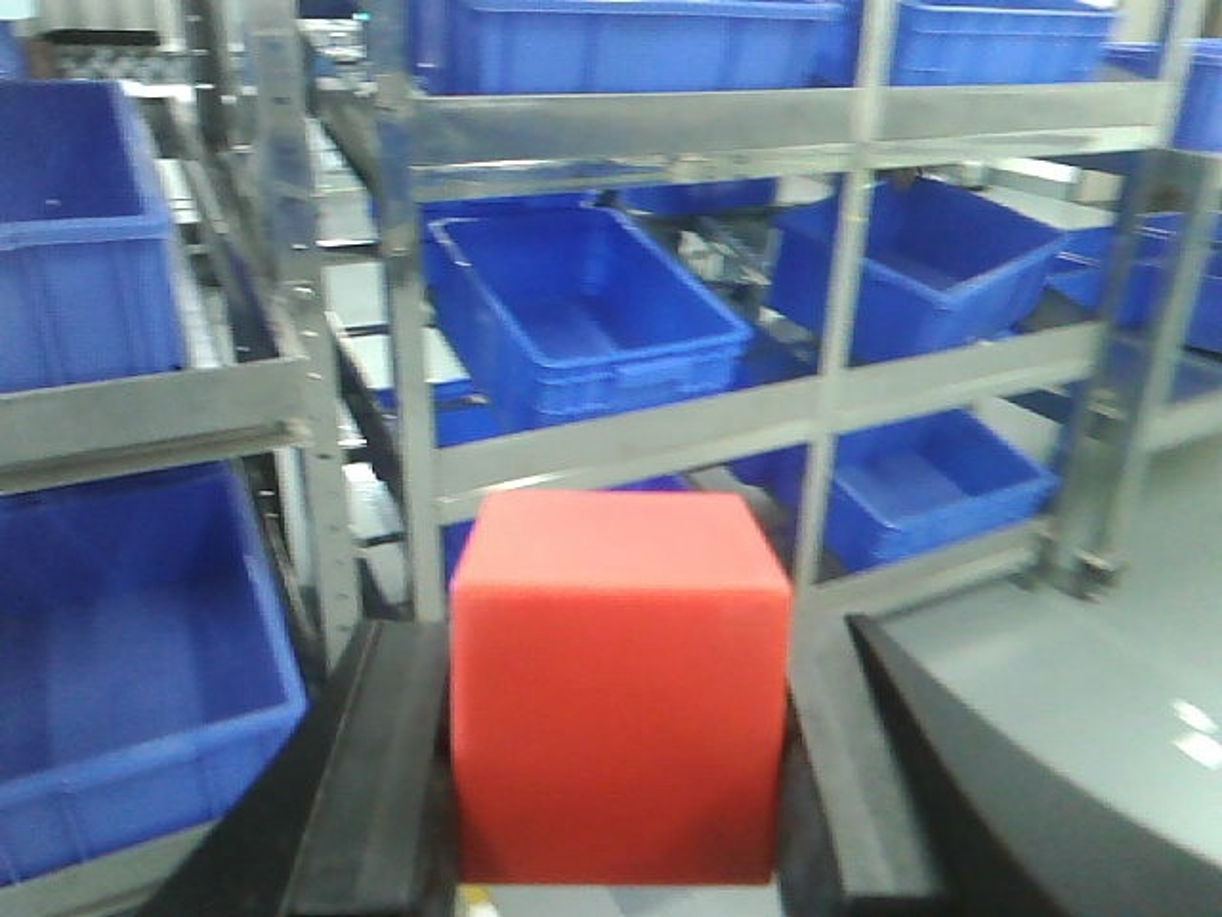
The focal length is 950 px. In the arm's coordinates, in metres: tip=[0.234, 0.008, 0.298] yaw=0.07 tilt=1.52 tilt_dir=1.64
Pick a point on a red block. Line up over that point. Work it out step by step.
Red block: pixel (621, 688)
Where the gripper would land: (606, 665)
Error right in the image ~ 0.001 m
Error up in the image ~ -0.014 m
Image right, in the arm's axes = (cos(yaw), sin(yaw)) = (cos(0.07), sin(0.07)) = (0.998, 0.070)
Image up, in the arm's axes = (-sin(yaw), cos(yaw)) = (-0.070, 0.998)
Move = error right * image right + error up * image up = 0.001 * (0.998, 0.070) + (-0.014) * (-0.070, 0.998) = (0.002, -0.014) m
Target = tip + move = (0.234, 0.008) + (0.002, -0.014) = (0.236, -0.006) m
Length of the move = sqrt(0.002**2 + (-0.014)**2) = 0.014 m
Already lined up (within 0.02 m)? 0.014 < 0.02, so yes
